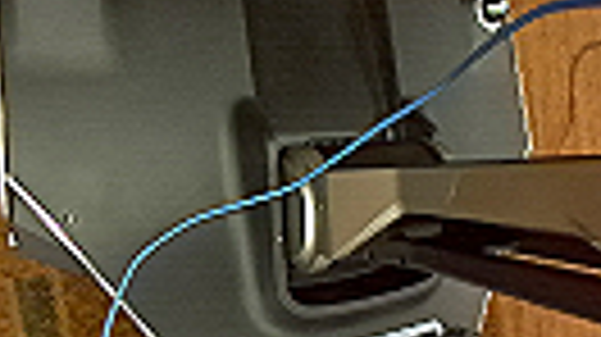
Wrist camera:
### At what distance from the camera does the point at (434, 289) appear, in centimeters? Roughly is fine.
48 centimeters

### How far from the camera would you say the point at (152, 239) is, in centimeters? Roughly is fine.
37 centimeters

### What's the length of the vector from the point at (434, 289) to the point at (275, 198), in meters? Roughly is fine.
0.24 meters

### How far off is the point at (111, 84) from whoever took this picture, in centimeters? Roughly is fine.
38 centimeters

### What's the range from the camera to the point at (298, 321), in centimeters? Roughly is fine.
41 centimeters

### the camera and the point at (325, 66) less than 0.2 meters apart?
no

